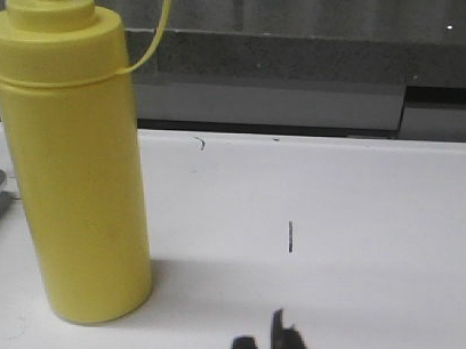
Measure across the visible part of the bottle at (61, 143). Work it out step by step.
Actual span ≈ 5.8 cm
Edge pixels: (11, 153), (136, 130)
Apparent span = √((136 − 11)² + (153 − 130)²) = 127 px
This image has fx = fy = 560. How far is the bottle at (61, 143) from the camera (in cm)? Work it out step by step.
Distance = focal length × actual span / apparent span = 560 × 5.8 / 127 = 25.6 cm
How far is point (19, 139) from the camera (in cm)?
25.5
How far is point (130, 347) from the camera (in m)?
0.31
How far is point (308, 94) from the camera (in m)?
0.51
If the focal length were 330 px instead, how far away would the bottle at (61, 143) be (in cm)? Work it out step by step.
Distance = focal length × actual span / apparent span = 330 × 5.8 / 127 = 15.1 cm
